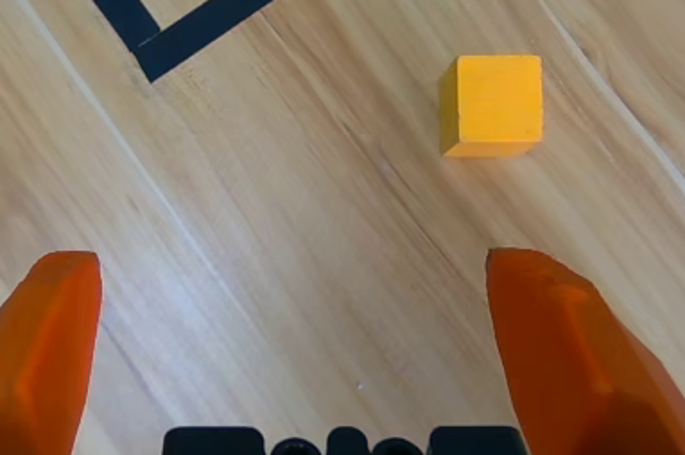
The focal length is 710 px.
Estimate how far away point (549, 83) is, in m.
0.36
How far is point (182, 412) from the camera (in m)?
0.35
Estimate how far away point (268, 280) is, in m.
0.35
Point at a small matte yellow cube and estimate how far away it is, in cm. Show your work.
Pixel: (488, 94)
Edges: (440, 106), (542, 106)
Size in the image = 542 - 440 = 102 px
True size ~ 4.6 cm
Distance = focal length * true size / size in the image = 710 * 4.6 / 102 = 32.0 cm
